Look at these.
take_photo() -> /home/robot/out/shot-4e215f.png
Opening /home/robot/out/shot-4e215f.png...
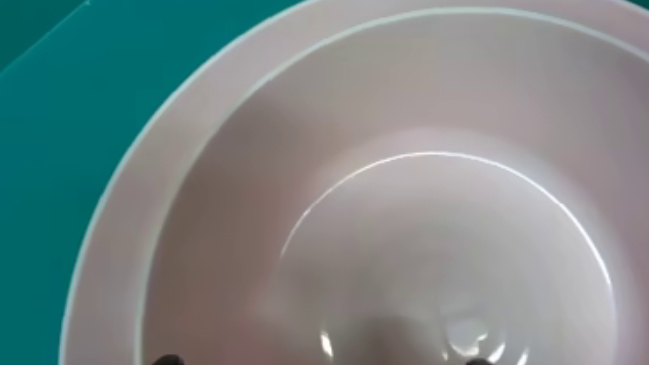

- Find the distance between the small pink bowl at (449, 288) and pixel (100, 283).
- 8.6cm
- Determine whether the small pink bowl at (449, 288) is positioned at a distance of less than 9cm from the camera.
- no
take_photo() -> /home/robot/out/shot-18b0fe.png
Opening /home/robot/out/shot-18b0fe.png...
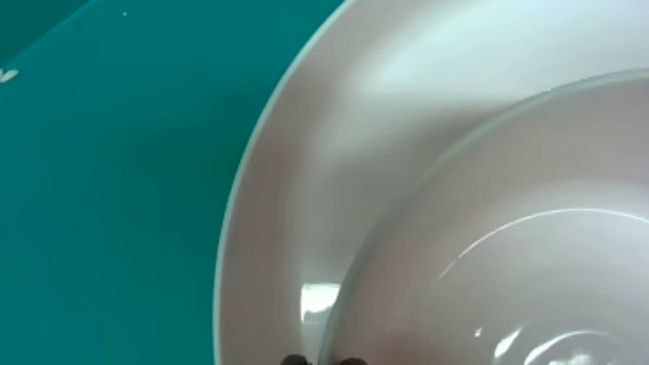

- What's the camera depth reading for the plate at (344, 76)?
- 13.2cm
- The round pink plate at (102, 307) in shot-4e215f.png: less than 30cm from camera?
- yes
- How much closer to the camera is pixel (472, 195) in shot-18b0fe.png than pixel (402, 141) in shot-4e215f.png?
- 2.8cm
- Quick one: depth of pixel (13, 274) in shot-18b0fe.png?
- 14.6cm
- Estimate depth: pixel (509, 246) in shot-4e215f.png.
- 14.7cm
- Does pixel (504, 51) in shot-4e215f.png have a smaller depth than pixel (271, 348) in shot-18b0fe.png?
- no
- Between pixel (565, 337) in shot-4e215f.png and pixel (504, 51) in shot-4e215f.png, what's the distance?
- 7.4cm
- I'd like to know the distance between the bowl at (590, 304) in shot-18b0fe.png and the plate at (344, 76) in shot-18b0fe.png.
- 7.4cm
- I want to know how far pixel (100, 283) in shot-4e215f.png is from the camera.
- 13.4cm
